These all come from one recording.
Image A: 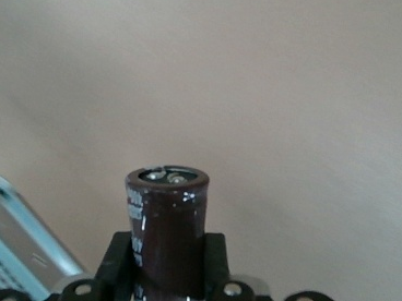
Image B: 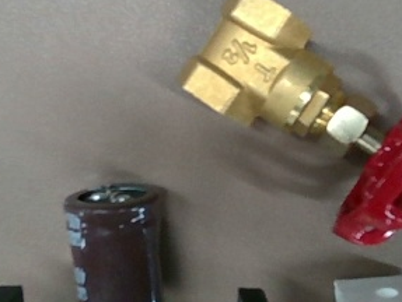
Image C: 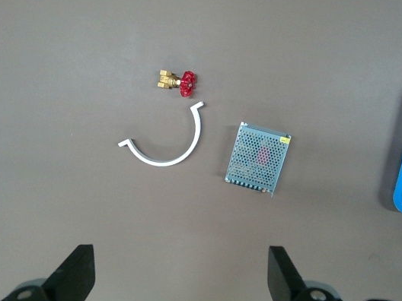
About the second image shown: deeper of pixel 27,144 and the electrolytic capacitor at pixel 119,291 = Pixel 27,144.
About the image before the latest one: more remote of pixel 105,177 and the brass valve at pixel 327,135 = Pixel 105,177.
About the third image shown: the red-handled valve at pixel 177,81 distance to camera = 588 mm.
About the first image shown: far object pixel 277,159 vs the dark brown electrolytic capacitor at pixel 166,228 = Pixel 277,159.
